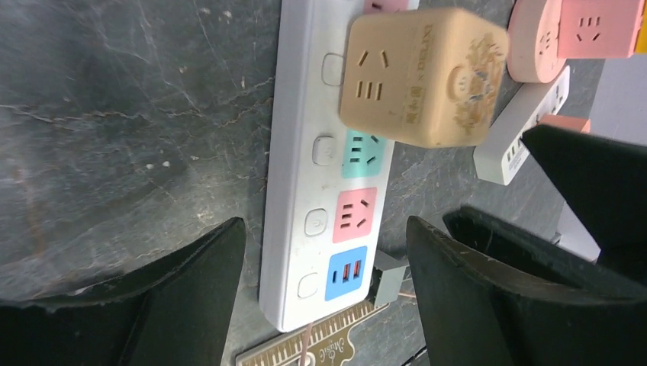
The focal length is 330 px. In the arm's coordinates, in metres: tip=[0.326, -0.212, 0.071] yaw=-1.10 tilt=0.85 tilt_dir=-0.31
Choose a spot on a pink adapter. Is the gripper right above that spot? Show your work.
Pink adapter: at (535, 65)
Going straight down, the gripper lands at: (281, 201)
Error right in the picture ≈ 0.286 m
Error up in the picture ≈ 0.073 m
Picture right, in the arm's axes = (cos(yaw), sin(yaw)) = (cos(-1.10), sin(-1.10)) = (0.454, -0.891)
Picture up, in the arm's axes = (-sin(yaw), cos(yaw)) = (0.891, 0.454)
Move = error right × picture right + error up × picture up = 0.286 × (0.454, -0.891) + 0.073 × (0.891, 0.454) = (0.195, -0.222) m
New position = tip + move = (0.326, -0.212) + (0.195, -0.222) = (0.521, -0.434) m
Length of the move = √(0.195² + (-0.222)²) = 0.295 m
Lined up (within 0.02 m)? 0.295 ≥ 0.02, so no
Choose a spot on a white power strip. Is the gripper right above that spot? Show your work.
White power strip: at (502, 152)
Going straight down, the gripper lands at: (281, 201)
Error right in the picture ≈ 0.256 m
Error up in the picture ≈ -0.011 m (measured parallel to the ground, though from here the point appears above the landing spot)
Picture right, in the arm's axes = (cos(yaw), sin(yaw)) = (cos(-1.10), sin(-1.10)) = (0.454, -0.891)
Picture up, in the arm's axes = (-sin(yaw), cos(yaw)) = (0.891, 0.454)
Move = error right × picture right + error up × picture up = 0.256 × (0.454, -0.891) + (-0.011) × (0.891, 0.454) = (0.106, -0.233) m
New position = tip + move = (0.326, -0.212) + (0.106, -0.233) = (0.432, -0.445) m
Length of the move = √(0.106² + (-0.233)²) = 0.256 m
Lined up (within 0.02 m)? 0.256 ≥ 0.02, so no
